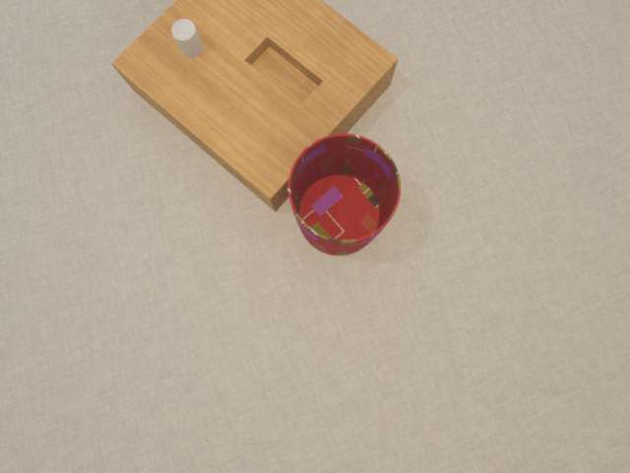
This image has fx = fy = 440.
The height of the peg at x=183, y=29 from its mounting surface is 2.1 cm.
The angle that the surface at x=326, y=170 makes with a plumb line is 3°.
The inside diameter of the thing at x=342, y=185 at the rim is 6.5 cm.
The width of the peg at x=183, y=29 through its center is 1.7 cm.
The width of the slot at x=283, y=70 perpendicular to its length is 2.6 cm.
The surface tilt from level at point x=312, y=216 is 0°.
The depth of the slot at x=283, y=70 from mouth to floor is 1.2 cm.
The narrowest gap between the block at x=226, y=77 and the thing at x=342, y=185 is 0.6 cm.
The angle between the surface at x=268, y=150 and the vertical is 90°.
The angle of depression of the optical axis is 80°.
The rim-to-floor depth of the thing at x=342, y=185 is 7.0 cm.
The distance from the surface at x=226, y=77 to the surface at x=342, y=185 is 11.6 cm.
